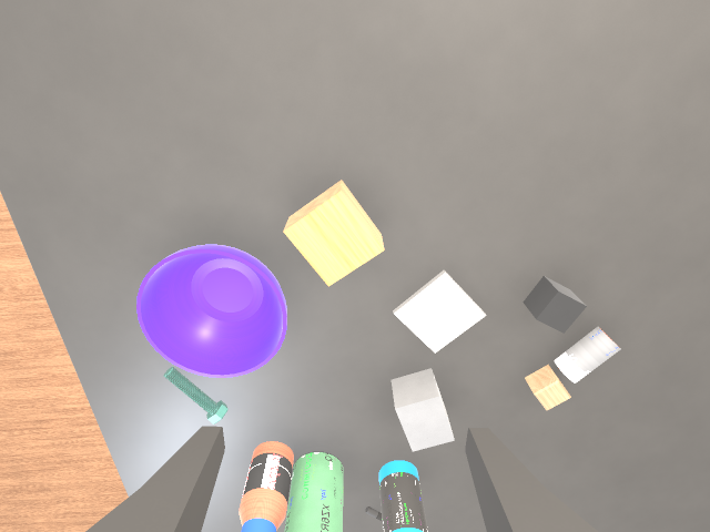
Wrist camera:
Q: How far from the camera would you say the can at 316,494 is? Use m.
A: approx. 0.405 m
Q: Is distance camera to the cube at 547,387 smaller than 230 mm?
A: no
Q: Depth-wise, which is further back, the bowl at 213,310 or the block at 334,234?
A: the bowl
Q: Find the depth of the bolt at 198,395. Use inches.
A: approx. 16.1 in
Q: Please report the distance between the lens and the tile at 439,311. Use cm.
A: approx. 38.4 cm
